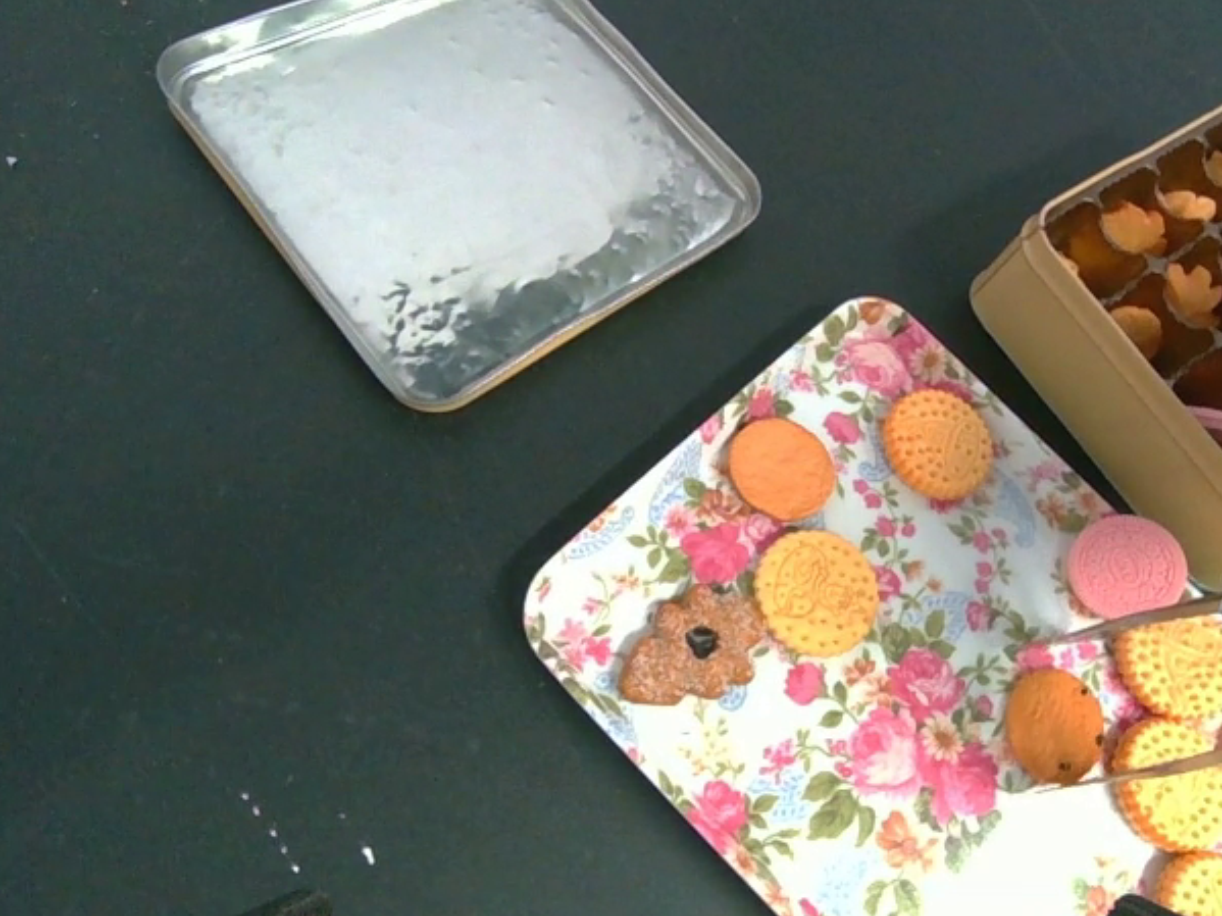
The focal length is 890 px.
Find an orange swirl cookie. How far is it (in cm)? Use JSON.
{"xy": [817, 590], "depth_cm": 32.9}
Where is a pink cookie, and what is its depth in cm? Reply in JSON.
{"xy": [1129, 560], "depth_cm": 36.1}
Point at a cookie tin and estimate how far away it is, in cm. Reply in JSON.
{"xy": [480, 178], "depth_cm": 37.0}
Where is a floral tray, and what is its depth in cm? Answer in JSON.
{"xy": [841, 774], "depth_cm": 31.1}
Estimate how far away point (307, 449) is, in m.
0.310
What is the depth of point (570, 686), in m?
0.287
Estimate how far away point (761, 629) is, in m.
0.320
